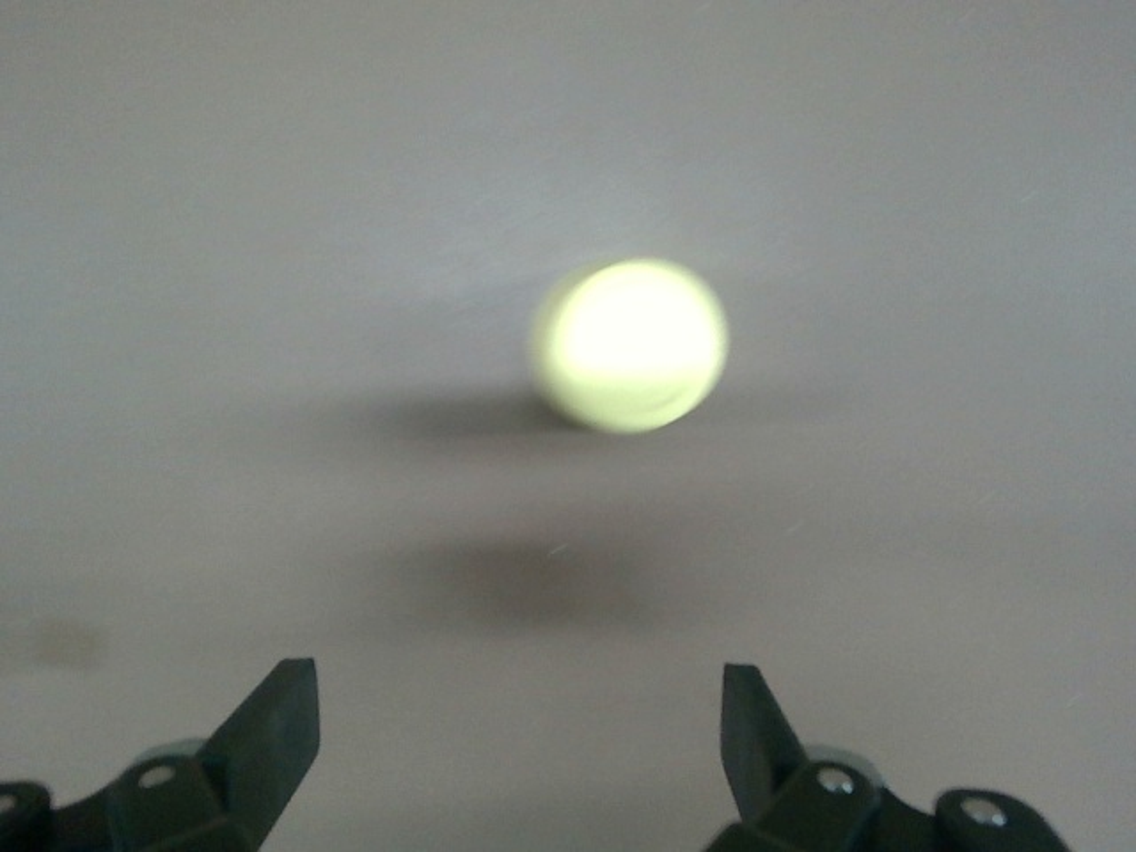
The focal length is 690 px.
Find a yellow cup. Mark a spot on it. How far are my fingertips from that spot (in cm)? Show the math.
Where the fingertips would meet: pixel (527, 678), depth ~ 16.4 cm
Yellow cup: pixel (631, 347), depth ~ 22.9 cm
Forward = object depth - fingertip depth = 22.9 - 16.4 = 6.5 cm
Right of the fingertips ~ 3.0 cm
Down from the fingertips ~ -8.7 cm
Total distance = sqrt(forward**2 + right**2 + down**2) = sqrt(6.5**2 + 3.0**2 + (-8.7)**2) = 11.3 cm
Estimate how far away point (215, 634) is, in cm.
32.3
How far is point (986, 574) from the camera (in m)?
0.333
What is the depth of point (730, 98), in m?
0.300
